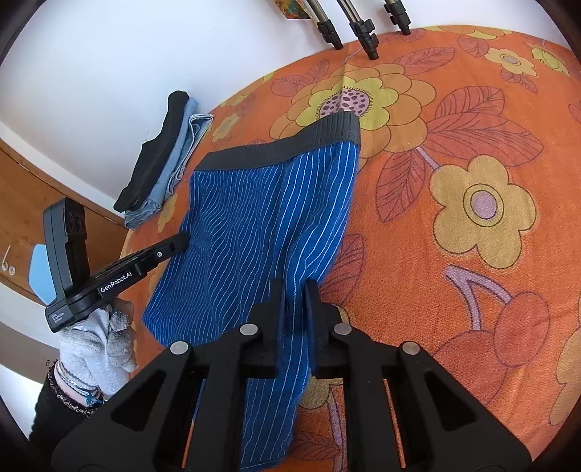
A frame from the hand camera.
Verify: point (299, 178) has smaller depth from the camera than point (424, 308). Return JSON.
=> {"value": false}
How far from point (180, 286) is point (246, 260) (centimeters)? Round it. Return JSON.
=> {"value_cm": 9}
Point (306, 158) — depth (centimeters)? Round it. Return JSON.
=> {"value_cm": 15}
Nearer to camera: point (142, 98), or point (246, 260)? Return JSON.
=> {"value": "point (246, 260)"}
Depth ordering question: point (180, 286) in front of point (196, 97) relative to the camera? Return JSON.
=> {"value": true}
